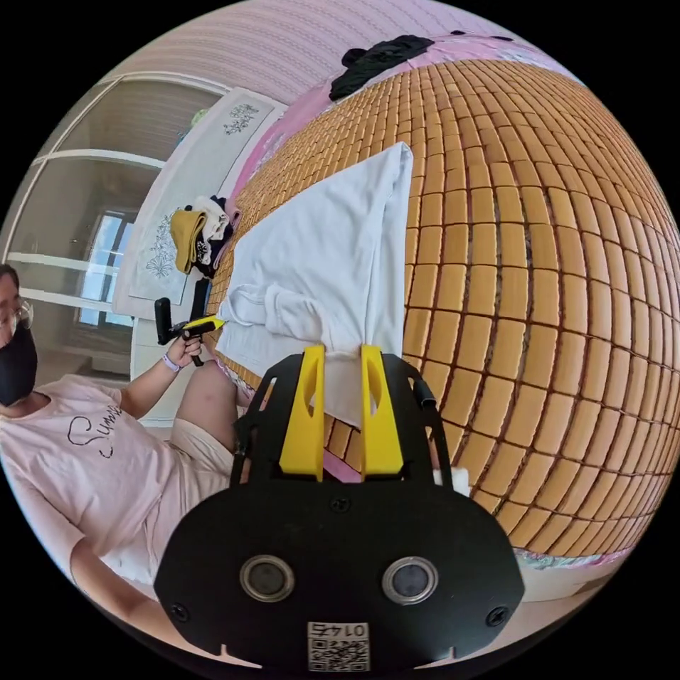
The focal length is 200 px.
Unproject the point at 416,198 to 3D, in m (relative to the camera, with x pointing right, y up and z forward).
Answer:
(0.076, 0.141, 0.162)

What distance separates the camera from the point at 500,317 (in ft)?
0.360

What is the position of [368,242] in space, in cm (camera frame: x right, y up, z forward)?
(2.9, 9.9, 18.9)

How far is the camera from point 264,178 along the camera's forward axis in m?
0.566

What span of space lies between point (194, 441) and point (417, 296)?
1.894 ft

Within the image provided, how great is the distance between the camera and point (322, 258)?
23.3 cm

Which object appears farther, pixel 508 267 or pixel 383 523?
pixel 508 267

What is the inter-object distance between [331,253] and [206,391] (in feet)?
1.833

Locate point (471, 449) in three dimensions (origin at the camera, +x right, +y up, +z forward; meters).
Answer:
(0.091, -0.075, 0.109)

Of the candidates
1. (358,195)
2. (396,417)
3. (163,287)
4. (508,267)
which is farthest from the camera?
(163,287)

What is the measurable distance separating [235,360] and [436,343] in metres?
0.381

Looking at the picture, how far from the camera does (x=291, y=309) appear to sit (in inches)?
9.63

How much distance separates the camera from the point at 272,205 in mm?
411

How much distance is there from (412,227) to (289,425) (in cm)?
18.8

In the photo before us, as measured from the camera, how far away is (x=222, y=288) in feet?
1.890

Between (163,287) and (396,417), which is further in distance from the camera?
(163,287)

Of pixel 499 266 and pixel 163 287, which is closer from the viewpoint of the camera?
pixel 499 266

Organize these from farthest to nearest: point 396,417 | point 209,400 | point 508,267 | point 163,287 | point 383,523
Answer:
point 163,287 → point 209,400 → point 508,267 → point 396,417 → point 383,523

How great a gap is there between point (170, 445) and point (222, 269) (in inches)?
23.92

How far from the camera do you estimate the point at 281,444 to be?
63 millimetres

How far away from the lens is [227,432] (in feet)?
1.563

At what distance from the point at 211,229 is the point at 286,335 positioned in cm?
64.7

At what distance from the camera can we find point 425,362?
0.144 m
